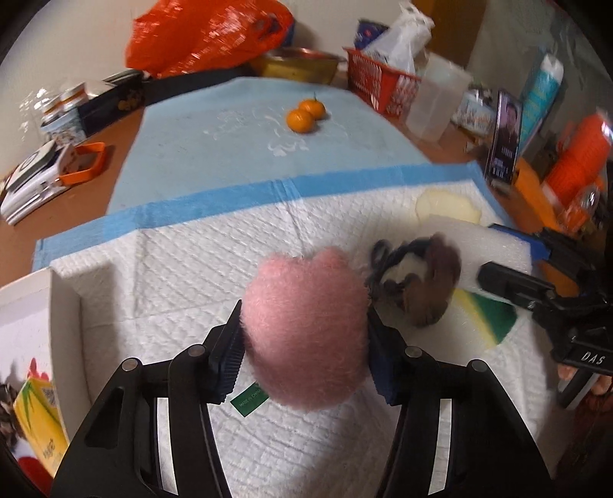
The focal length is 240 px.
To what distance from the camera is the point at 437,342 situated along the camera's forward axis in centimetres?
14.0

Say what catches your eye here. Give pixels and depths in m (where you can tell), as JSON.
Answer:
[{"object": "yellow pack", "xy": [38, 421]}, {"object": "clear jug", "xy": [437, 104]}, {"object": "pink fluffy ball", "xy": [307, 330], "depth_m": 0.090}, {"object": "red basket", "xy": [377, 82], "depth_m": 0.320}, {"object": "white box", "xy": [65, 326]}]

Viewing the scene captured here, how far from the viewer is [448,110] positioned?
0.27 m

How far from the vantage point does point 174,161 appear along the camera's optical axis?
215 millimetres

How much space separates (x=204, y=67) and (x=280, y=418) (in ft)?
1.45

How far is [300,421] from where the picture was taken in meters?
0.11

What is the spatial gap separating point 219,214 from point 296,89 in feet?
0.97

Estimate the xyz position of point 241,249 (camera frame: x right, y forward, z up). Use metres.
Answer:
(-0.044, 0.165, 0.001)

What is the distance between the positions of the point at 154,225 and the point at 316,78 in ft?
1.19

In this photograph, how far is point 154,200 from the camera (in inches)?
7.11

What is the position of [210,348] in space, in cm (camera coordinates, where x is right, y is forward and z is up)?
(-3.6, 8.0, -3.7)

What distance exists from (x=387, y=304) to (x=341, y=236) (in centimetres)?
6.4

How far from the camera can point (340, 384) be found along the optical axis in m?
0.08

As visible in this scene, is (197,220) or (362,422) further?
(197,220)

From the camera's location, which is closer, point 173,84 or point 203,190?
point 203,190

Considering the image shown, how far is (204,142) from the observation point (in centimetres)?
23.9

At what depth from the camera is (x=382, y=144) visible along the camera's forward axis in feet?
0.94

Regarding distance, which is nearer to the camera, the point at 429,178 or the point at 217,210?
the point at 217,210
